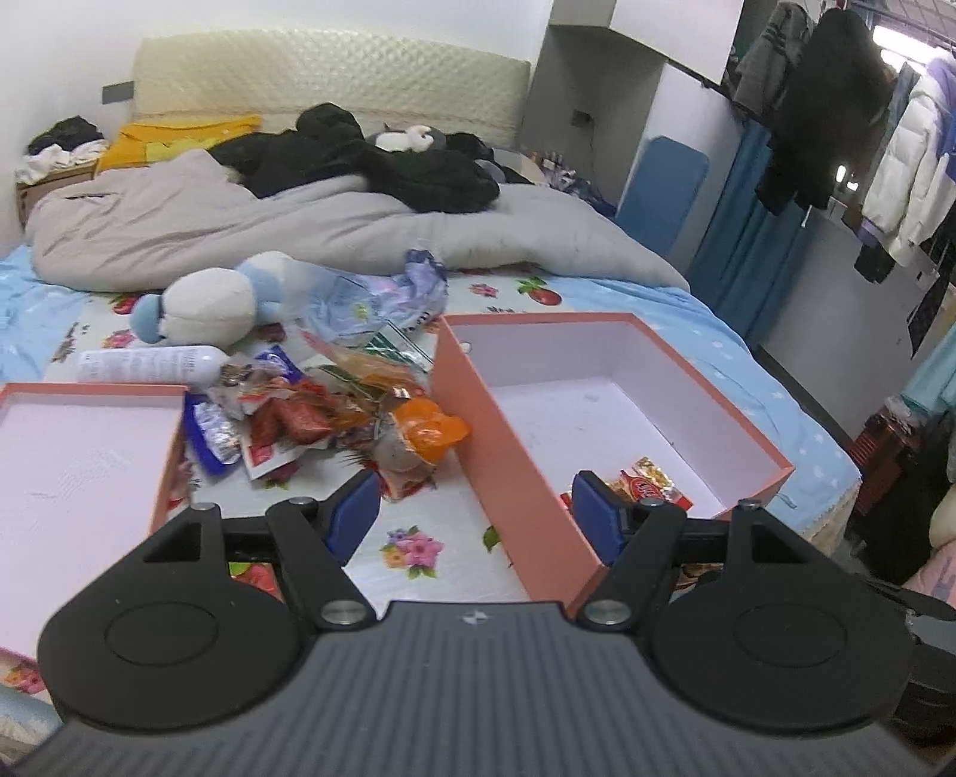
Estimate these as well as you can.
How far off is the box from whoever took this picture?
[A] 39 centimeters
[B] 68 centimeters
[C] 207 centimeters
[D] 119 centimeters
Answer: B
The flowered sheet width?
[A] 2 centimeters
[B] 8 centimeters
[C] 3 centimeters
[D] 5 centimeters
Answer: D
